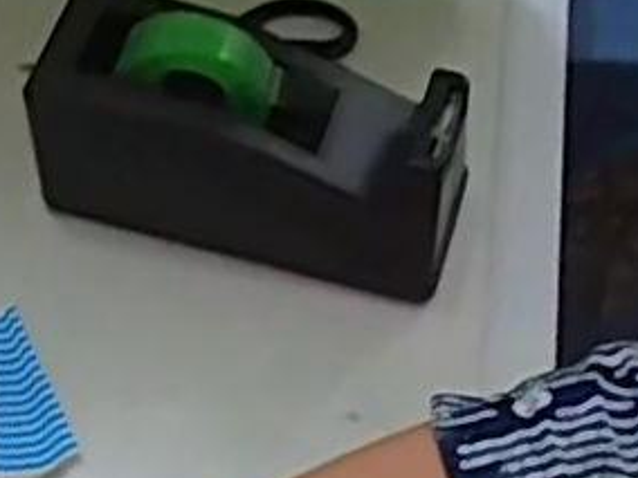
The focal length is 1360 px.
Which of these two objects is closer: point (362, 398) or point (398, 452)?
point (398, 452)

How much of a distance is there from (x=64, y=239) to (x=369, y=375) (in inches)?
4.99

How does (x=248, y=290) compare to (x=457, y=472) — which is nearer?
(x=457, y=472)

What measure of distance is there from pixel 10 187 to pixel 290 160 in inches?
4.94

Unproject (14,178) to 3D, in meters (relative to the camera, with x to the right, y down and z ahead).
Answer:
(-0.117, -0.024, 0.520)

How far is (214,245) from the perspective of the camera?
19.49 inches

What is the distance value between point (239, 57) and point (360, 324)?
108mm

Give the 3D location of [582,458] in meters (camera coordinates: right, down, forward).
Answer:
(0.070, 0.059, 0.367)

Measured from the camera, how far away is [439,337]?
496mm

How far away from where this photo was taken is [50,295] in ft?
1.651

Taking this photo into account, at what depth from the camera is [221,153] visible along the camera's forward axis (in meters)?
0.458

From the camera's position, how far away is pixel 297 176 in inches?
18.03

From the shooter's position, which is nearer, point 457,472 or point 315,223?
point 457,472

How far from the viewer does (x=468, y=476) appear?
0.367m

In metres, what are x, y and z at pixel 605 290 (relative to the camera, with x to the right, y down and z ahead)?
(0.268, 0.049, 1.308)

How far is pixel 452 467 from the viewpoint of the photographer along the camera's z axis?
36.9 cm

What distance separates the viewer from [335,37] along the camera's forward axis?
569 mm

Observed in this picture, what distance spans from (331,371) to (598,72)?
464mm

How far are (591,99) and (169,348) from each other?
0.476 meters

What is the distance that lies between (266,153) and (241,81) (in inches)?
0.99

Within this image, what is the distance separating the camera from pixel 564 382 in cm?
38.2
